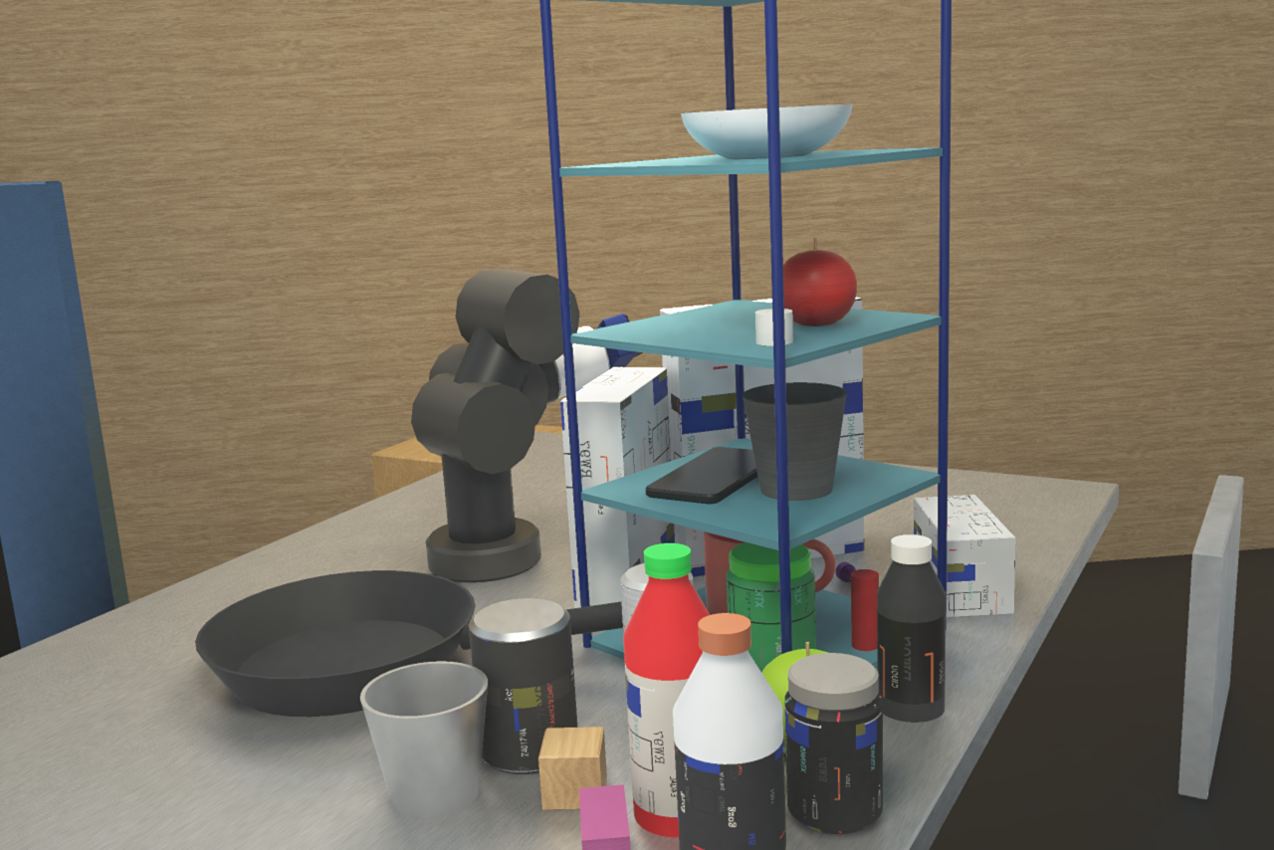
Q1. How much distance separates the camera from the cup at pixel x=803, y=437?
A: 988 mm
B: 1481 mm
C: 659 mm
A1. A

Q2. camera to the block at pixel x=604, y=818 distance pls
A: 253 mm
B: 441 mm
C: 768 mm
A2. C

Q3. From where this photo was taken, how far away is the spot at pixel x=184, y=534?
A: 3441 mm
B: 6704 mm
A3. A

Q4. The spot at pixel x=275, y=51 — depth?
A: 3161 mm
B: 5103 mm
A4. A

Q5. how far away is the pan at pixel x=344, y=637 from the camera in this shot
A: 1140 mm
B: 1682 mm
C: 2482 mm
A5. A

